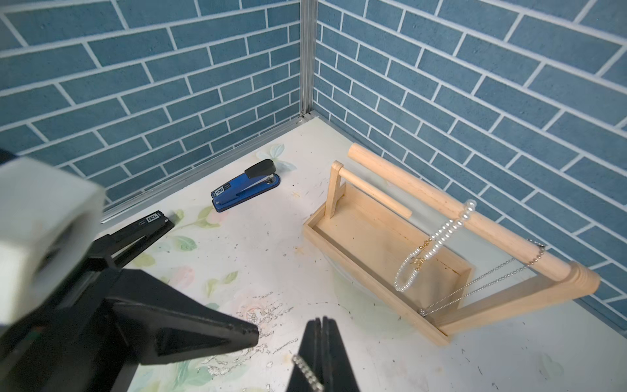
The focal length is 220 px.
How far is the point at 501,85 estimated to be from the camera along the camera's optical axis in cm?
38.0

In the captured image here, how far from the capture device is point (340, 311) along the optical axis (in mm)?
389

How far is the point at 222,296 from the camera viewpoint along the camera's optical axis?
38.4 centimetres

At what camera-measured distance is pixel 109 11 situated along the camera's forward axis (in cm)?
34.1

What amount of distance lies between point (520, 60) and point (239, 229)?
0.562 meters

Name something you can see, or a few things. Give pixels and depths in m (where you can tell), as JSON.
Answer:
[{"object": "blue stapler", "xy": [245, 185], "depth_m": 0.482}, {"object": "fine ball chain", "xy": [541, 253]}]

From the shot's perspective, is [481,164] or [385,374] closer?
[385,374]

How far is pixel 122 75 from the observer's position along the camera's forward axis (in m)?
0.393

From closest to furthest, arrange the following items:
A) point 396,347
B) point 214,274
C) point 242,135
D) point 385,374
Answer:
point 385,374 → point 396,347 → point 214,274 → point 242,135

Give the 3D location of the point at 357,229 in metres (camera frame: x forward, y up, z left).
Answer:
(0.486, -0.053, -0.091)

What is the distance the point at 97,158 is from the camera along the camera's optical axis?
0.438 meters

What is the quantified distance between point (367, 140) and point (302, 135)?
195 mm

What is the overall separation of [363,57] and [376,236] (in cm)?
40.4

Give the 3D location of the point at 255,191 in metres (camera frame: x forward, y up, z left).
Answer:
(0.508, 0.025, 0.140)

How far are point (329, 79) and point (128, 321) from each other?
0.680 metres

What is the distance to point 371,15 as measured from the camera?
0.475m

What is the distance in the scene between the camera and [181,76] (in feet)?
1.502
